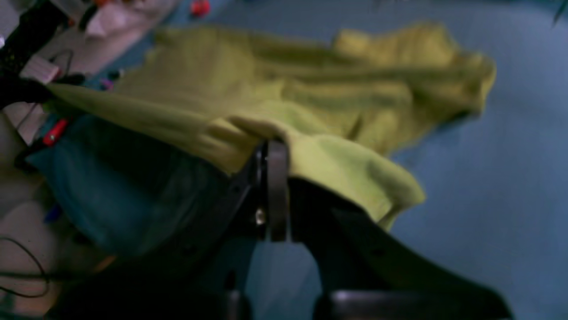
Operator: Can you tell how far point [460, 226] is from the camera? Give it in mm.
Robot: 219 mm.
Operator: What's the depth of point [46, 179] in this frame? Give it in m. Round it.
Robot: 0.41 m.
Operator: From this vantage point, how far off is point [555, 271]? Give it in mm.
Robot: 188 mm.
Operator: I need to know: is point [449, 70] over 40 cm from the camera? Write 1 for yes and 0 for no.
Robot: 0
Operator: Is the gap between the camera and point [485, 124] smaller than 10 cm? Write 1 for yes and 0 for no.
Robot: 0
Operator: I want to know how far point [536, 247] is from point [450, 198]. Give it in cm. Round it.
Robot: 7 cm.
